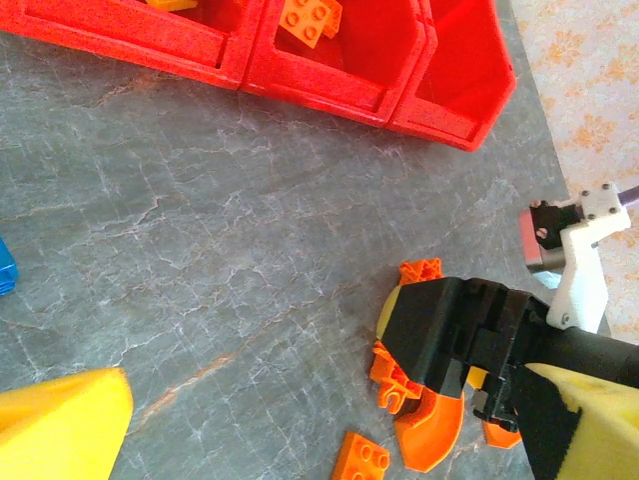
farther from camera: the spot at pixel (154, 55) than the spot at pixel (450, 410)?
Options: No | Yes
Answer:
No
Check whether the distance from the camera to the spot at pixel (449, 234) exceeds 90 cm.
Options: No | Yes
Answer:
No
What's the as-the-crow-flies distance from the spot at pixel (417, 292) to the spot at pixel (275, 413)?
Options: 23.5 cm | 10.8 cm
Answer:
10.8 cm
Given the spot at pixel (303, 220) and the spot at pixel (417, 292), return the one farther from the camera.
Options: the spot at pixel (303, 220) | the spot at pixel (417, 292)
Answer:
the spot at pixel (303, 220)
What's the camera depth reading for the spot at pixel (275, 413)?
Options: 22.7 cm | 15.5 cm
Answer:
22.7 cm
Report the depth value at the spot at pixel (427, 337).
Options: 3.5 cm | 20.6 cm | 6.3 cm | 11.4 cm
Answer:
20.6 cm
